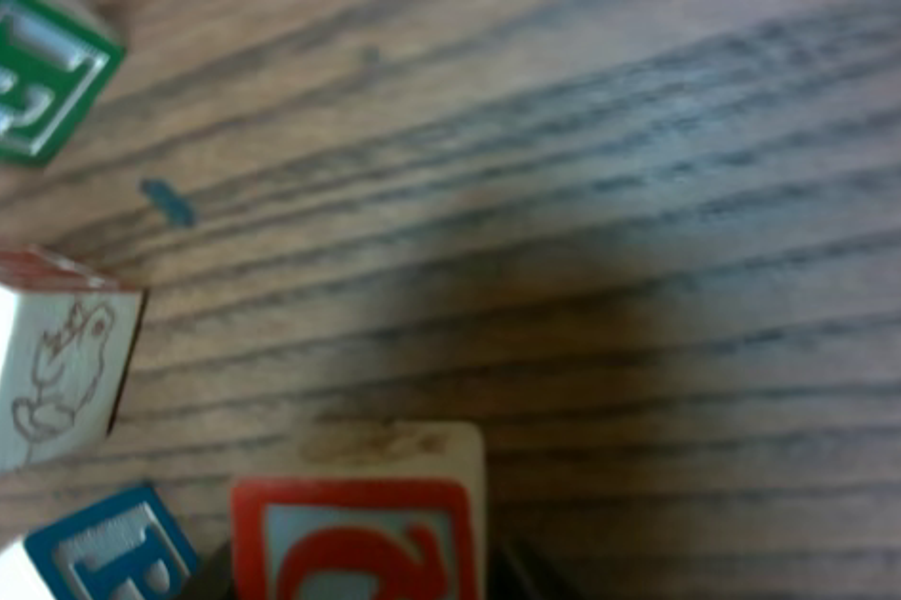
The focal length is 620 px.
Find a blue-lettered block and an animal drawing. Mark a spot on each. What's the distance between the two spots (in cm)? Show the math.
Blue-lettered block: pixel (71, 587), depth ≈ 9.2 cm
Animal drawing: pixel (67, 364), depth ≈ 10.2 cm
Gap in the image plane ≈ 3.3 cm
Depth gap = 10.2 - 9.2 = 1.0 cm
Total distance = √(gap in the image plane² + depth gap²) = √(3.3² + 1.0²) = 3.4 cm
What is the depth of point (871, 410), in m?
0.083
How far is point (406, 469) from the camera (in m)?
0.075
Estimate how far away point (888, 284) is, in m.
0.081
